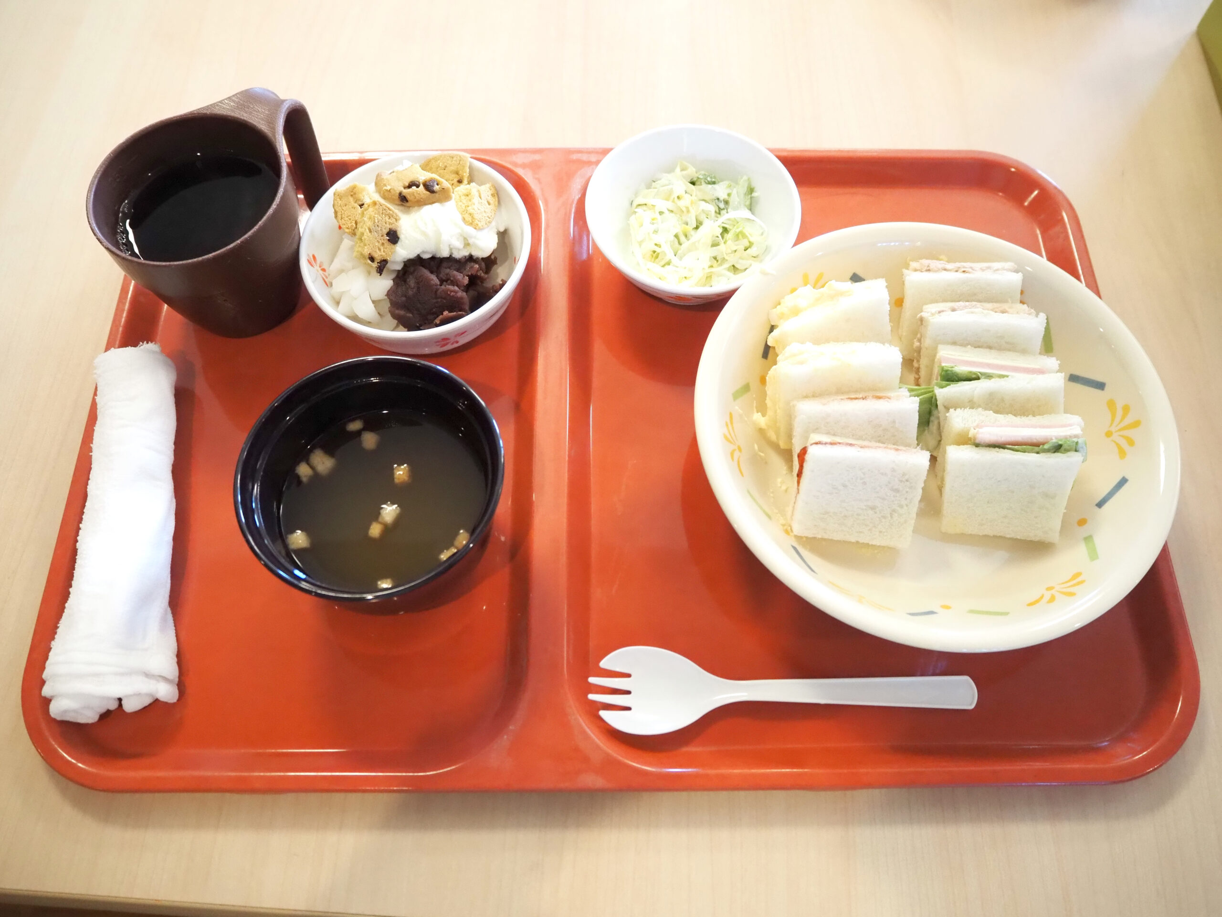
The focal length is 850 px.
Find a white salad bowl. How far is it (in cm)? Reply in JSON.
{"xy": [934, 560], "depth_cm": 35.3}
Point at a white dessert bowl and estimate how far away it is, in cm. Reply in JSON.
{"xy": [445, 334], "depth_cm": 38.9}
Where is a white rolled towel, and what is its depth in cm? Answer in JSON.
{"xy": [123, 549], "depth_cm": 35.3}
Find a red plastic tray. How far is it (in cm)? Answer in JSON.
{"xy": [587, 560], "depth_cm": 37.3}
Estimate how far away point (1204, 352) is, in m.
0.44
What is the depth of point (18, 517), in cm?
39.9
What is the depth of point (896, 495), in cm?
33.8
